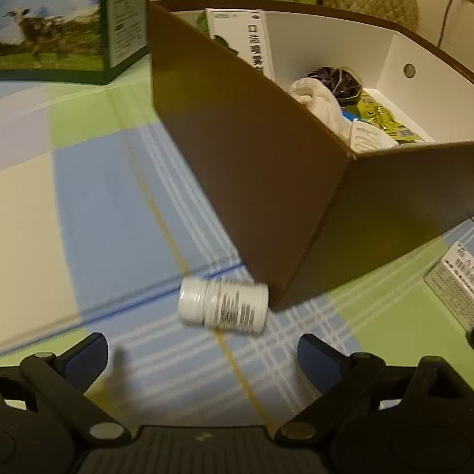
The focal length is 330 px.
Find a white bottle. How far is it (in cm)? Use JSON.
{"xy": [222, 304], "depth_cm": 17.0}
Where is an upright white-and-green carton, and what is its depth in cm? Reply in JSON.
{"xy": [246, 41], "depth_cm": 23.7}
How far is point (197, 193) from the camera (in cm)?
24.5
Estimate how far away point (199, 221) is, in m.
0.229
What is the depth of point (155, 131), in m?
0.288
